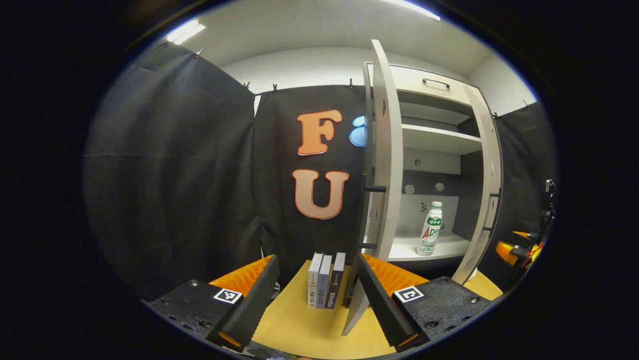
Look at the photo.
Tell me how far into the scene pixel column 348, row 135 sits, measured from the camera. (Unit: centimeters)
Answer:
About 84.6 centimeters.
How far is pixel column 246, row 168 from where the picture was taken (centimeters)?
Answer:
It's 88.5 centimeters away.
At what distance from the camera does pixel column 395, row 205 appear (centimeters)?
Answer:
That's 18.7 centimeters.
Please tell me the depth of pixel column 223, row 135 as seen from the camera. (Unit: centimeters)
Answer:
Depth: 71.6 centimeters.
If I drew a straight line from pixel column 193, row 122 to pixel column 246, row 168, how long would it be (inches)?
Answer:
Best guess: 17.7 inches.
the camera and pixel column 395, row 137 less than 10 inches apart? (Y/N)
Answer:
Y
